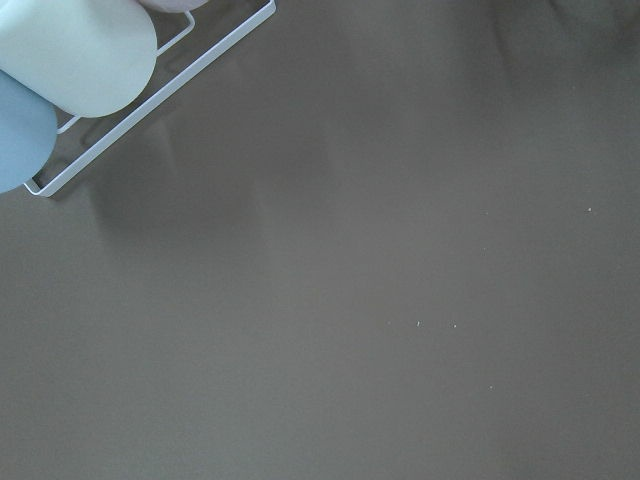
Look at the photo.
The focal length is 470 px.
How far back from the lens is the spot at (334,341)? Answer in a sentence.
Measured from the camera, the spot at (334,341) is 34.0 cm away.
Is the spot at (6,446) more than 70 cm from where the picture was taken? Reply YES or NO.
NO.
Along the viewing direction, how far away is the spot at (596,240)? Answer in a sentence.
Looking through the camera, the spot at (596,240) is about 33.5 cm away.
